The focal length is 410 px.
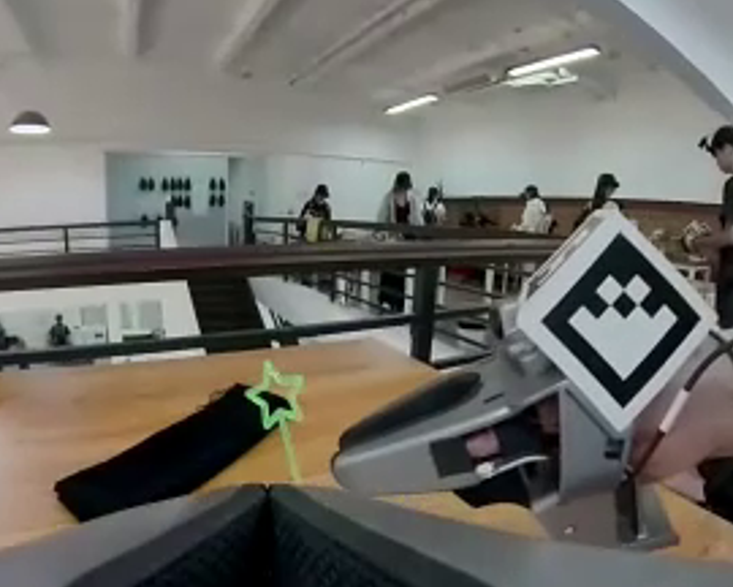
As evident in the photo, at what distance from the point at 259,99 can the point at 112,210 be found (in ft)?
9.73

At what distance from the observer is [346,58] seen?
5.18 m

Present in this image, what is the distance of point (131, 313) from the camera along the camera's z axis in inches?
234.48

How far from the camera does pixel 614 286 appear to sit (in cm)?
16.9

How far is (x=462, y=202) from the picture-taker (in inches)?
257.50

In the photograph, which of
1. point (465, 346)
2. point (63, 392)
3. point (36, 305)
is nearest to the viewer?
point (63, 392)

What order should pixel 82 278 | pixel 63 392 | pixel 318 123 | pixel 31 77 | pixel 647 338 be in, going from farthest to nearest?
1. pixel 318 123
2. pixel 31 77
3. pixel 82 278
4. pixel 63 392
5. pixel 647 338

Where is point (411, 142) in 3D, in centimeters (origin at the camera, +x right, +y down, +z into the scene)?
(89.9, -281.3, 755.3)

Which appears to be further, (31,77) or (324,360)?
(31,77)

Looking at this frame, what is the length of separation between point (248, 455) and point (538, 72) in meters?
5.30

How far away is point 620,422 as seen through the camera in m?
0.16

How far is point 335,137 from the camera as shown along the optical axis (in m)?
6.72

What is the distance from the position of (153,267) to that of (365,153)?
265.50 inches

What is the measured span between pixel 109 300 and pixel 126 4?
4.22 metres

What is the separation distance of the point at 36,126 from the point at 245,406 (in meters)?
5.17

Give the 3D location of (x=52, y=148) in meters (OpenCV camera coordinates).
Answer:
(-4.489, -2.184, 4.661)

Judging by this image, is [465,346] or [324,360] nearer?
[324,360]

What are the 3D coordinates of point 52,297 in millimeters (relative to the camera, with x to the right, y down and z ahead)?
(-4648, 78, 4983)

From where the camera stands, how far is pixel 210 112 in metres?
5.65

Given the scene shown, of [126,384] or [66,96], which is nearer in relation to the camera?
[126,384]

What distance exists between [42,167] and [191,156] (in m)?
2.35

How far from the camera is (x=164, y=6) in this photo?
12.510ft

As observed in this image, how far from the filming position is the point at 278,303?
6.03 m
